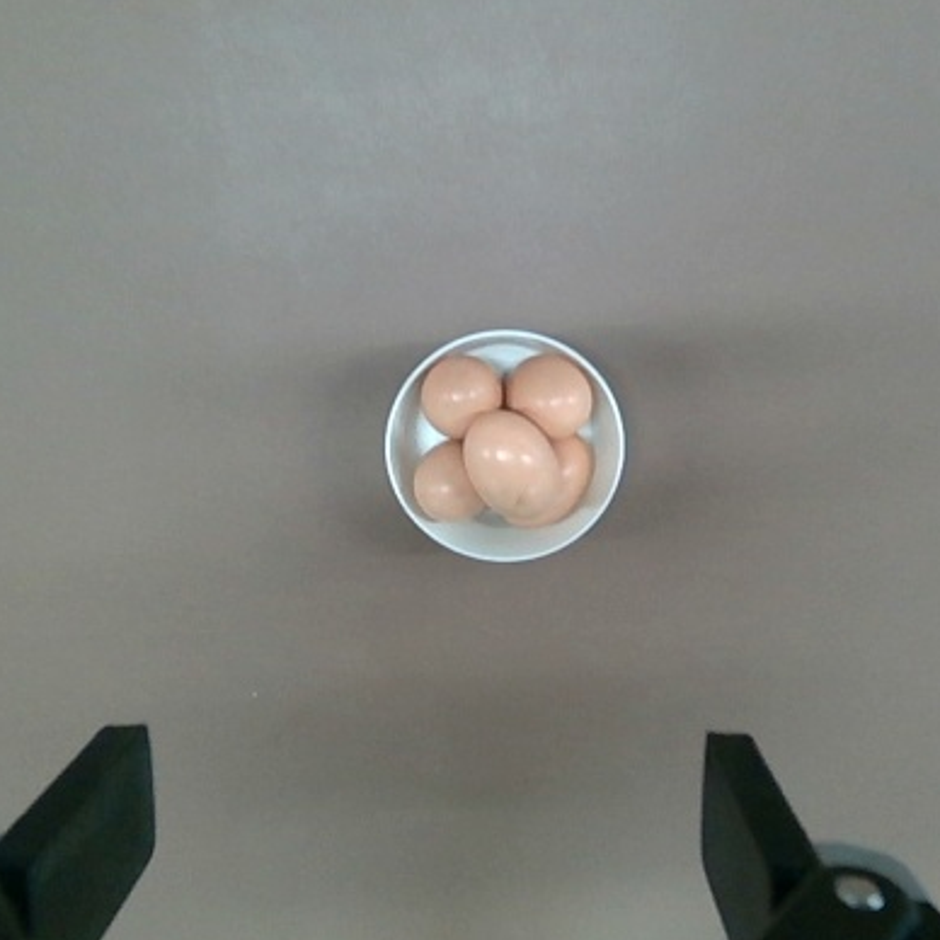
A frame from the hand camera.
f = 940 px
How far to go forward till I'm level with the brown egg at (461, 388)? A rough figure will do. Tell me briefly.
Estimated 0.30 meters.
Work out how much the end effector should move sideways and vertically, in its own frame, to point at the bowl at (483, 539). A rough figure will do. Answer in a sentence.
You'd move 0.01 meters right and 0.04 meters down.
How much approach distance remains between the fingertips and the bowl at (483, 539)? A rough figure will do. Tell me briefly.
Approximately 0.32 meters.
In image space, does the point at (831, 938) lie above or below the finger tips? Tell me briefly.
In the picture, the point at (831, 938) is below the finger tips.
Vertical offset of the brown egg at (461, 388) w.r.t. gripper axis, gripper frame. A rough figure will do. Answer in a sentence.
Shift 0.04 meters up to line up.
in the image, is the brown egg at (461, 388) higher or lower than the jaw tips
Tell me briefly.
The brown egg at (461, 388) is higher in the image.
